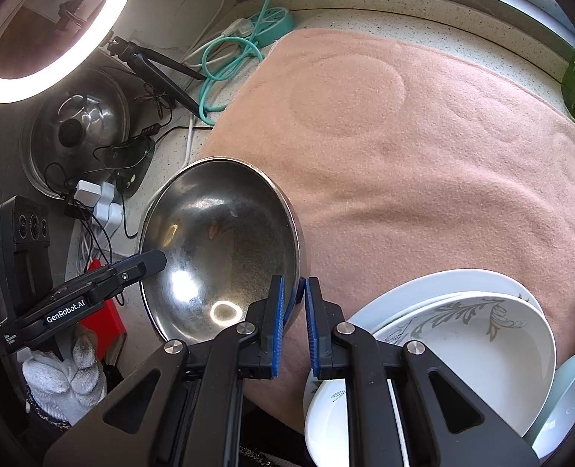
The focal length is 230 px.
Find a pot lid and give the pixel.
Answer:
(76, 126)

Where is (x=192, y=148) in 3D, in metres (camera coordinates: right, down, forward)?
(-0.146, -0.129, 0.318)

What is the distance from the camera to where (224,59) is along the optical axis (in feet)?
1.013

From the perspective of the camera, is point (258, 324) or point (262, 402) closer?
point (258, 324)

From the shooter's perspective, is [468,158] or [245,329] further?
[468,158]

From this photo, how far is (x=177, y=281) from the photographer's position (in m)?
0.173

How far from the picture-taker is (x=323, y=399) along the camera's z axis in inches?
4.53

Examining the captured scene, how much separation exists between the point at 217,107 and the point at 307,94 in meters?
0.172

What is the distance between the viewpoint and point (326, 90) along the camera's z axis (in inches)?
7.94

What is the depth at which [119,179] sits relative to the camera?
381mm

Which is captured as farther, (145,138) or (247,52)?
(145,138)

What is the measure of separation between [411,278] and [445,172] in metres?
0.086

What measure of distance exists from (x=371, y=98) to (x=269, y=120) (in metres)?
0.107

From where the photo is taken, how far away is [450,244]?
14.1 centimetres

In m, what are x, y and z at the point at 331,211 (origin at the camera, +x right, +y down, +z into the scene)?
(0.035, -0.017, 0.183)

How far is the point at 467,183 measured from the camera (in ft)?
0.446

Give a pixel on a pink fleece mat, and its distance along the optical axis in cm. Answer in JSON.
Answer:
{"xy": [422, 148], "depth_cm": 15.7}

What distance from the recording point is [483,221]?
0.129 metres

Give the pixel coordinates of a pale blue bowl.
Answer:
(565,393)

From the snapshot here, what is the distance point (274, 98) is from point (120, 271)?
0.744 feet
